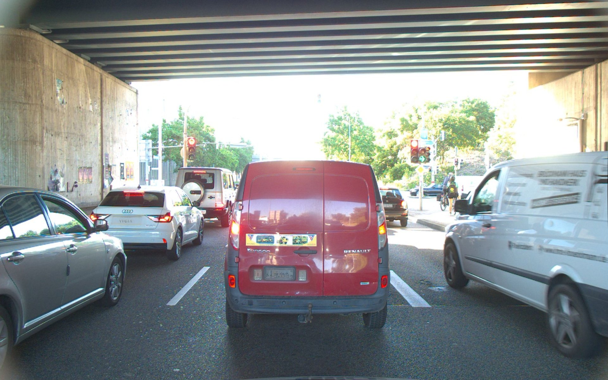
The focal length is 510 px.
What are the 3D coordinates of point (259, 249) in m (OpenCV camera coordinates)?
(-0.49, 0.59, 5.06)

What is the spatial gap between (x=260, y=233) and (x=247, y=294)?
0.58m

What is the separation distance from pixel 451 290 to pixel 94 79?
12.8 m

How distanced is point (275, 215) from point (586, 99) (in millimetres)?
13628

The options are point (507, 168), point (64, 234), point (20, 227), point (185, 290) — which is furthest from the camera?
point (185, 290)

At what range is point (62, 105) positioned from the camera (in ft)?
44.5

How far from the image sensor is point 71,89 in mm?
14091

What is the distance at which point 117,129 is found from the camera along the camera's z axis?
1771cm

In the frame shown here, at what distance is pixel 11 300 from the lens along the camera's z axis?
400 centimetres

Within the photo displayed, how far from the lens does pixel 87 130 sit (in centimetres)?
1520

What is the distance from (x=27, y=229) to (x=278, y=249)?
2.28 m

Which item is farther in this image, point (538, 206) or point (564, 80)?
point (564, 80)

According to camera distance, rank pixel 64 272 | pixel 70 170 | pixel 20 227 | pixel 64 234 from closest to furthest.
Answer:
pixel 20 227 < pixel 64 272 < pixel 64 234 < pixel 70 170

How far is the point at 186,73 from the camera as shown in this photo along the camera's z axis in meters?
18.4

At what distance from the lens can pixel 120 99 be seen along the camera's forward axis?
59.2ft

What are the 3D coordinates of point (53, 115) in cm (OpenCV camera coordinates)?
(-652, -173, 1305)

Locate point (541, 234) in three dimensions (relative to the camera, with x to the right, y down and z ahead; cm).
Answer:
(243, 48, 535)

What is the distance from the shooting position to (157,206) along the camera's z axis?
9.78 m

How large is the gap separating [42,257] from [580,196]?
4.92 m

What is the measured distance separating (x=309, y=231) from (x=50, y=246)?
2376mm

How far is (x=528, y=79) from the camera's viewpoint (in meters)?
19.1

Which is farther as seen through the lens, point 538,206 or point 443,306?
point 443,306

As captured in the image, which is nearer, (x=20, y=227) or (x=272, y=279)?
(x=20, y=227)
